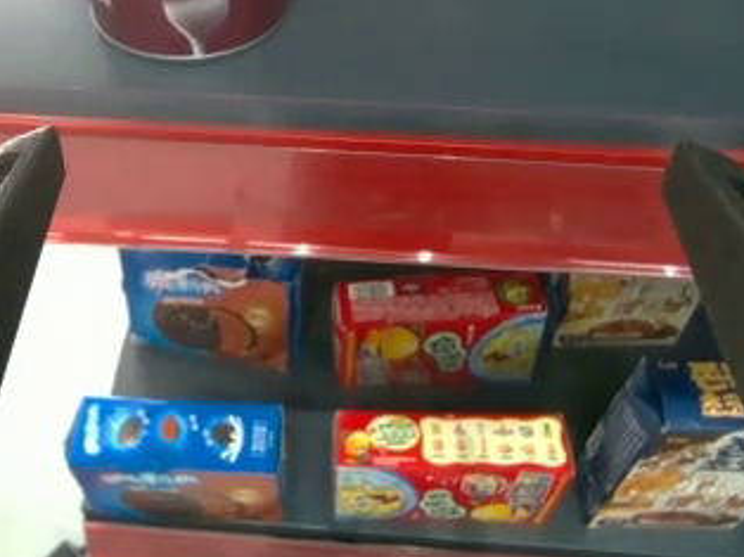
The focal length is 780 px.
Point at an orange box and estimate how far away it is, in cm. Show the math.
Position in the image: (425, 465)
Opposite edges: (334, 465), (571, 468)
Span in pixels = sqrt((571 - 334)**2 + (468 - 465)**2) = 237 px
Real span ~ 14.5 cm
Depth = focal length * real span / span in pixels = 780 * 14.5 / 237 = 47.7 cm
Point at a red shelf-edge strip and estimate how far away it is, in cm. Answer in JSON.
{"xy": [387, 197], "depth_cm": 22.7}
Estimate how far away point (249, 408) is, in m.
0.491
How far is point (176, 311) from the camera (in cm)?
58.3
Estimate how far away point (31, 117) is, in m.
0.227
